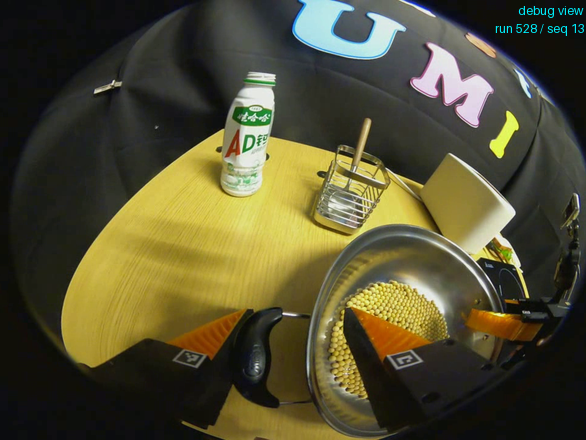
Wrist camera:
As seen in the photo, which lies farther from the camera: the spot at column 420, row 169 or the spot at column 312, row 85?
the spot at column 420, row 169
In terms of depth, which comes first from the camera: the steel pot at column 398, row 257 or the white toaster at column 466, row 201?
the steel pot
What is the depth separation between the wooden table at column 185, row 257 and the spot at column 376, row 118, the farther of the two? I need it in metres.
0.319 meters
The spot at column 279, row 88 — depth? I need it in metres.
0.449 meters
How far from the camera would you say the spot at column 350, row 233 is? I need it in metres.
0.270 meters
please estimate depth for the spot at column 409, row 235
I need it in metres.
0.202 meters
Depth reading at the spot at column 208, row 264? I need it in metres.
0.189 meters
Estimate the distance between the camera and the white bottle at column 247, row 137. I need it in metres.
0.213 meters
